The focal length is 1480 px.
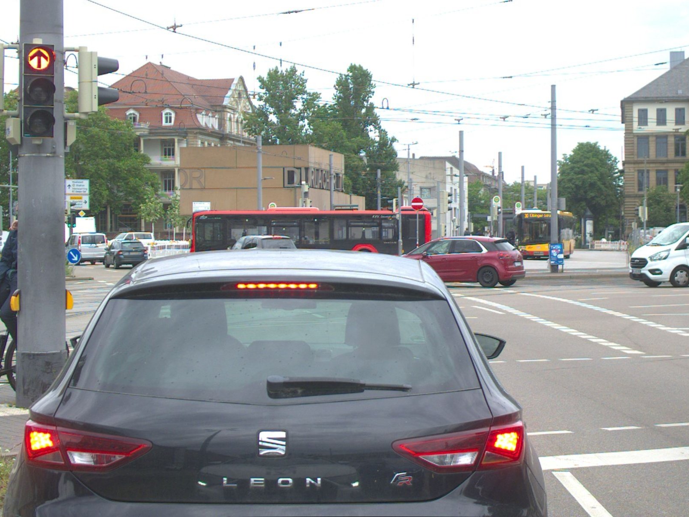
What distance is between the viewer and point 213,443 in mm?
4315

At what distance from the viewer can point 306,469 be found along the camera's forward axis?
4.20 meters

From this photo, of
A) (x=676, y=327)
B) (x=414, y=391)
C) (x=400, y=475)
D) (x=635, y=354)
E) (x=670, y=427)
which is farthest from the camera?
(x=676, y=327)

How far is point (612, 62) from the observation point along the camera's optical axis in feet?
111

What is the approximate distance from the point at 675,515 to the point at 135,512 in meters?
4.84

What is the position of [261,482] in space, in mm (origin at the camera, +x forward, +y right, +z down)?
(4158, -233, 625)

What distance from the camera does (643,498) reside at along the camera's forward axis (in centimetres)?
878

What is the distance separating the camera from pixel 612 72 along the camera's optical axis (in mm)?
36136

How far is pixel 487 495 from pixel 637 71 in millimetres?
32825

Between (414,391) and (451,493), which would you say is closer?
(451,493)

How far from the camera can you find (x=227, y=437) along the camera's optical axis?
417 centimetres

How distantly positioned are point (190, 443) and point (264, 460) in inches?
9.6

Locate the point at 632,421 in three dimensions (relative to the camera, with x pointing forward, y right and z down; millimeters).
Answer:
(12728, 2489, 1396)

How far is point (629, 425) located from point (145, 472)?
28.6 ft

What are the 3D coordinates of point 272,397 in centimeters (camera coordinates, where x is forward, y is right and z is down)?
(424, -21, 39)

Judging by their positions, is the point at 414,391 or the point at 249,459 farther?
the point at 414,391

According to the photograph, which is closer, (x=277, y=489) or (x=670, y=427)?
(x=277, y=489)

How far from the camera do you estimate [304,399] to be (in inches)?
170

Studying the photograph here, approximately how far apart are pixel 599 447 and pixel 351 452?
704 centimetres

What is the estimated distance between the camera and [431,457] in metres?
4.24

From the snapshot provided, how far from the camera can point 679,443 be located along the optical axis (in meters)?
11.3

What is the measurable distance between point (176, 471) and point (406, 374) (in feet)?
2.40

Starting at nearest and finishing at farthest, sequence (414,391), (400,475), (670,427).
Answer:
(400,475) → (414,391) → (670,427)
